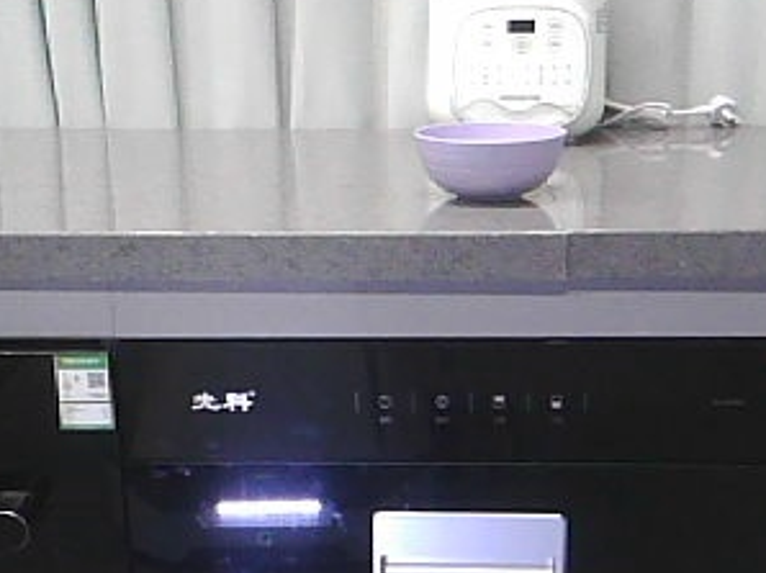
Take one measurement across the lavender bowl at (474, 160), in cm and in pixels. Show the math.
Actual size ≈ 11.4 cm
Endpoints: (422, 160), (556, 160)
Apparent size = 556 - 422 = 134 px
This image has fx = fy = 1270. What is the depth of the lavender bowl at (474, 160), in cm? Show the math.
Distance = focal length × actual size / apparent size = 1270 × 11.4 / 134 = 108.0 cm
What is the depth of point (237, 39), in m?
1.580
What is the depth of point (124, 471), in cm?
108.1
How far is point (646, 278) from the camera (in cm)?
100.4
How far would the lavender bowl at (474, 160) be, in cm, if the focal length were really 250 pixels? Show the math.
Distance = focal length × actual size / apparent size = 250 × 11.4 / 134 = 21.3 cm
